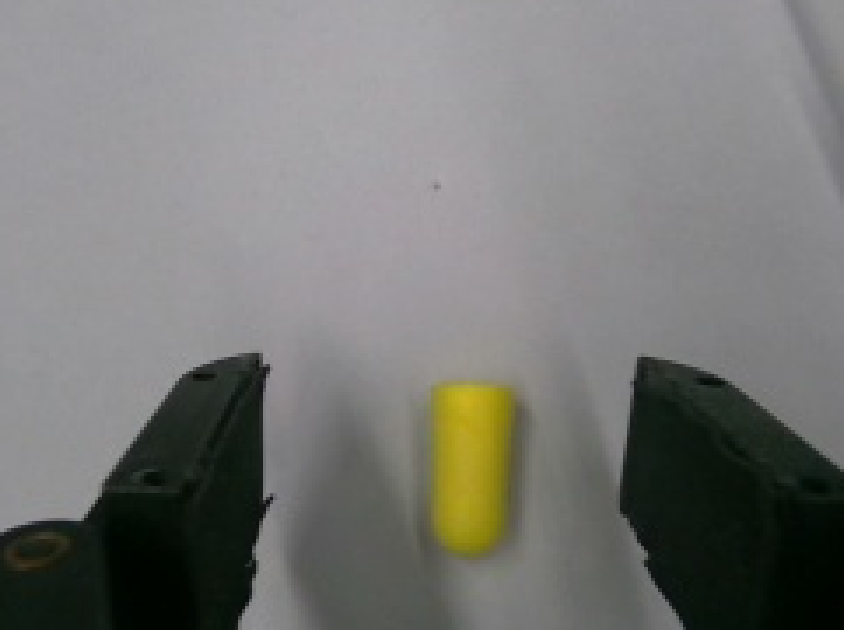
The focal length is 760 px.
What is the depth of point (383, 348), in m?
0.122
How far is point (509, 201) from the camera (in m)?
0.126
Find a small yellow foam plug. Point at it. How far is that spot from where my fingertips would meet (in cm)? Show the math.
Where the fingertips would meet: pixel (430, 397), depth: about 11.2 cm
Small yellow foam plug: pixel (471, 467), depth: about 10.7 cm
Ahead = object depth - fingertip depth = 10.7 - 11.2 = -0.5 cm
Right of the fingertips: about 0.5 cm
Down from the fingertips: about 1.0 cm
Distance = sqrt(ahead^2 + right^2 + down^2) = sqrt((-0.5)^2 + 0.5^2 + 1.0^2) = 1.2 cm
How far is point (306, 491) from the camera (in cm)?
11.9
